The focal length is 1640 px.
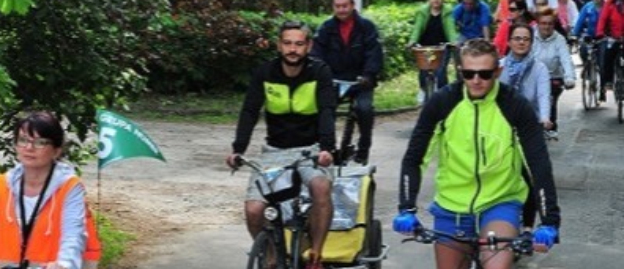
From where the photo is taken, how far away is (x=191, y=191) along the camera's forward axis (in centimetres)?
1589

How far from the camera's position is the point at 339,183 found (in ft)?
35.3

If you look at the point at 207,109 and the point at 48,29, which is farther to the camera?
the point at 207,109

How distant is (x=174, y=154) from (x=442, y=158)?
11.0m

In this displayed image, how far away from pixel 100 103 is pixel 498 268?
6330mm

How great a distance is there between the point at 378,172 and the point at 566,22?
10727 mm

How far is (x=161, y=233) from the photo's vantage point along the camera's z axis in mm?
13643

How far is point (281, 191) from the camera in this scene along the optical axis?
9.64 metres

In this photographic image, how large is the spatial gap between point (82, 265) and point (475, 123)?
2146mm

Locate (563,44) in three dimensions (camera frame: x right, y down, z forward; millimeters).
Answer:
(2511, -898, 16454)

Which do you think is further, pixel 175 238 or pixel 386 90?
pixel 386 90

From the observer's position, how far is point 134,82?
43.9 feet

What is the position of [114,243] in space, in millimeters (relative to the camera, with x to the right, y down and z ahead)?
(-1569, 863, 13022)

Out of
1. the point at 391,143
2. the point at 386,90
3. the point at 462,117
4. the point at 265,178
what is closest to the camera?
the point at 462,117

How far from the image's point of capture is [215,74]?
25137 mm

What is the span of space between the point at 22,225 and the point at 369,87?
25.2 feet

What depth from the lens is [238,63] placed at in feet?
82.3

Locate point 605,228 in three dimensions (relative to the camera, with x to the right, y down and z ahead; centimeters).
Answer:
(252, 81, 1415)

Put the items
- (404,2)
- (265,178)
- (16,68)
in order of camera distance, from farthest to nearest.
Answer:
(404,2) → (16,68) → (265,178)

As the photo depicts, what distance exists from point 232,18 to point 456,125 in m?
8.36

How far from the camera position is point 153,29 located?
43.5 ft

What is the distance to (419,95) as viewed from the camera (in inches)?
901

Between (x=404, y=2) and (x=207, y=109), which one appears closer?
(x=207, y=109)
